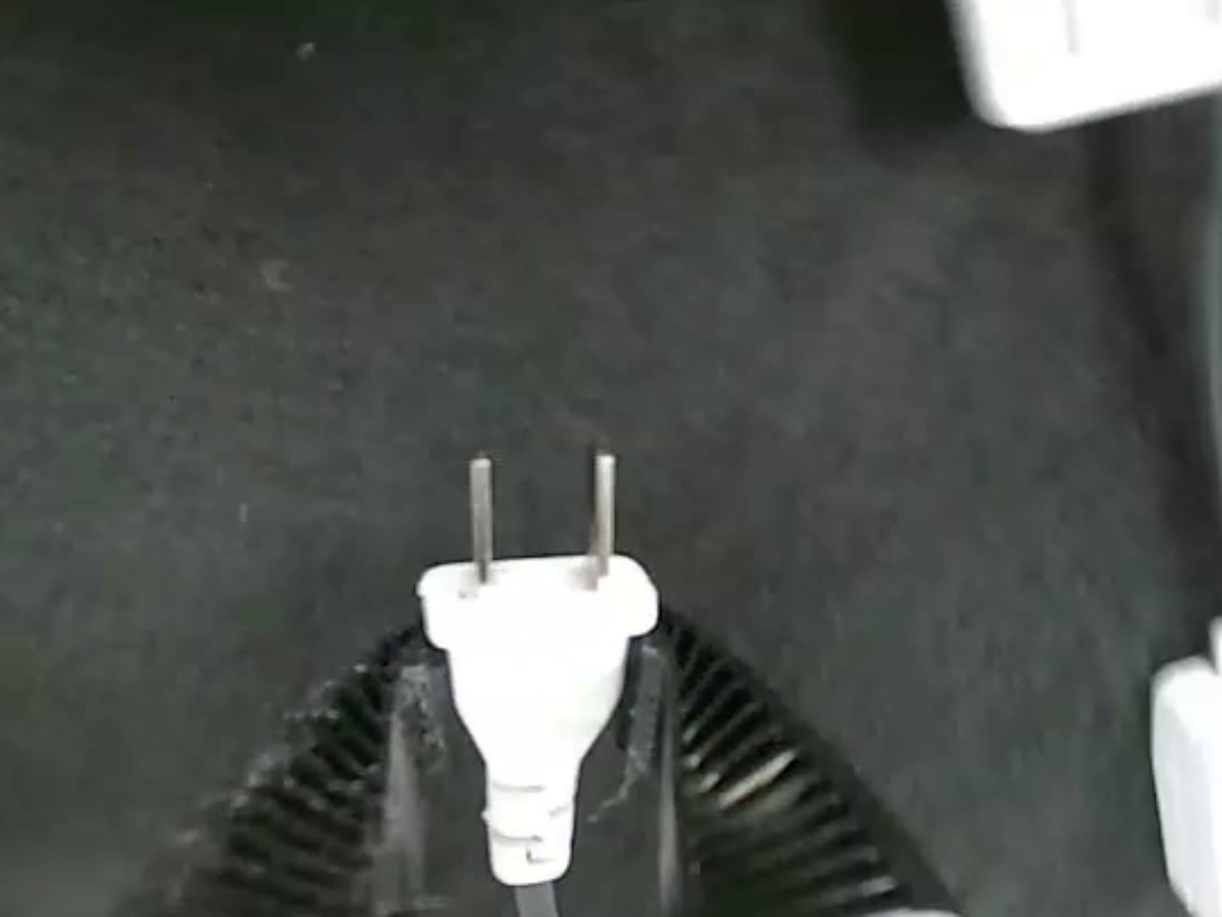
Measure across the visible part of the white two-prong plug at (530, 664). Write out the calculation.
True size ≈ 2.4 cm
Opposite edges: (452, 686), (648, 632)
Size in the image = sqrt((648 - 452)^2 + (686 - 632)^2) = 203 px
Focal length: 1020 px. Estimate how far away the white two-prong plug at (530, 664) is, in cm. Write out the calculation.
Distance from the camera = focal length * true size / size in the image = 1020 * 2.4 / 203 = 12.1 cm
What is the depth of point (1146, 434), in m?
0.152
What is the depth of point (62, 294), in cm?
12.4
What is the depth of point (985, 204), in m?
0.134
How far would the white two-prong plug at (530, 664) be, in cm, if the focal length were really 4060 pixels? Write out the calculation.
Distance from the camera = focal length * true size / size in the image = 4060 * 2.4 / 203 = 48.0 cm
